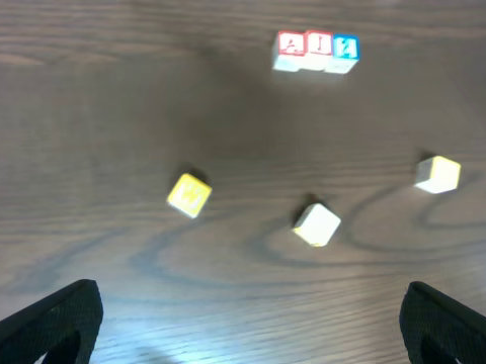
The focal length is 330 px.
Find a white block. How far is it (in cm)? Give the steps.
Position in the image: (438, 170)
Edges: (433, 193), (441, 157)
Span in pixels = √((441 - 433)² + (193 - 157)²) = 37 px
Physical span ≈ 4.2 cm
Distance = focal length × physical span / span in pixels = 330 × 4.2 / 37 = 37.5 cm
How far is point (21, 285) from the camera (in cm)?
29.5
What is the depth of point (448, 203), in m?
0.381
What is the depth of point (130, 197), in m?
0.325
